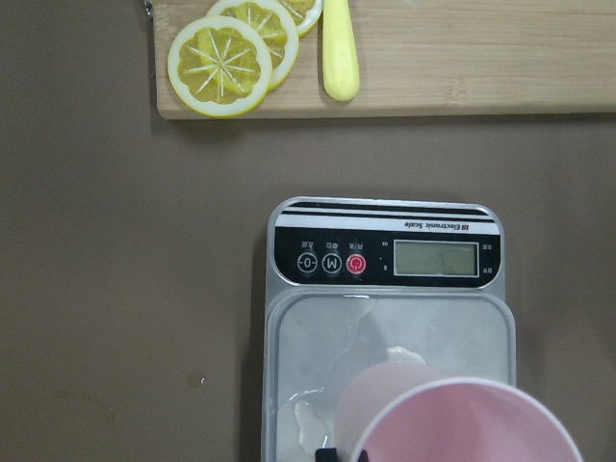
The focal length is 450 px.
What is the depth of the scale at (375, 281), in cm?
25.8
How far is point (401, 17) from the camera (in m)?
0.28
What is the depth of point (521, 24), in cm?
29.4
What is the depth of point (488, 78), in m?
0.29
